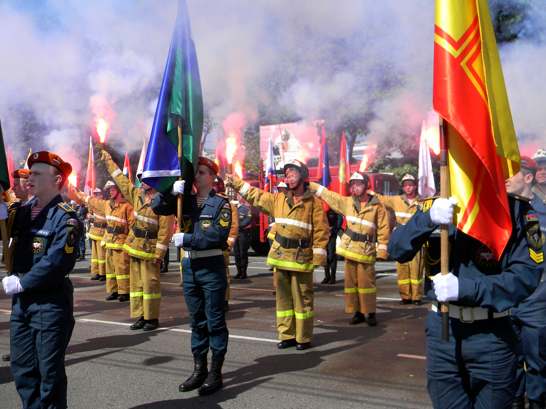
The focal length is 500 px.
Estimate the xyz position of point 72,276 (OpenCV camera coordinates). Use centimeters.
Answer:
(-490, 176, 1219)

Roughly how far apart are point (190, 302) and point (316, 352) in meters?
1.80

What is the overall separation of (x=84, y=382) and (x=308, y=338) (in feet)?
7.87

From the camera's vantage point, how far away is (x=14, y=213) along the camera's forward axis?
3.45 m

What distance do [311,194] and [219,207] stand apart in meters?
1.78

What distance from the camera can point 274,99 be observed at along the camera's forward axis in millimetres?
26438

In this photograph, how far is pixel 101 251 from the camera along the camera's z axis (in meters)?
11.1

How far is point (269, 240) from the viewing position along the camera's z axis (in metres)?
16.0

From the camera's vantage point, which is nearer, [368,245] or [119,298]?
[368,245]

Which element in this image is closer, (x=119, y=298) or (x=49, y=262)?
(x=49, y=262)

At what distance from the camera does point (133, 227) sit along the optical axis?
716cm

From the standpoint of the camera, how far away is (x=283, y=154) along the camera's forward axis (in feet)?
100

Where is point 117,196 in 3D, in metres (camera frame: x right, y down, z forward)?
(-2.87, -0.14, 9.22)

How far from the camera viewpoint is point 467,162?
2.60 meters

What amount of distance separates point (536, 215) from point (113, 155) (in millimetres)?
14075

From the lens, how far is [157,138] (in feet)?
14.7

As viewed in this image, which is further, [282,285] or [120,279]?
[120,279]

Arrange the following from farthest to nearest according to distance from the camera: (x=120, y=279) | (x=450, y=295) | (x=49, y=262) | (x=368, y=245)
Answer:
(x=120, y=279), (x=368, y=245), (x=49, y=262), (x=450, y=295)

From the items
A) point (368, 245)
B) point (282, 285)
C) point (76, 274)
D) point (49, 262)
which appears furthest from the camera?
point (76, 274)

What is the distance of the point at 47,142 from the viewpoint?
1207 cm

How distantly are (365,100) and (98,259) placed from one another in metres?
17.8

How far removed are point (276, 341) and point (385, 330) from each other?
59.6 inches

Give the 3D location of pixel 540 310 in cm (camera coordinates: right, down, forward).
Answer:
(198, 79, 371)
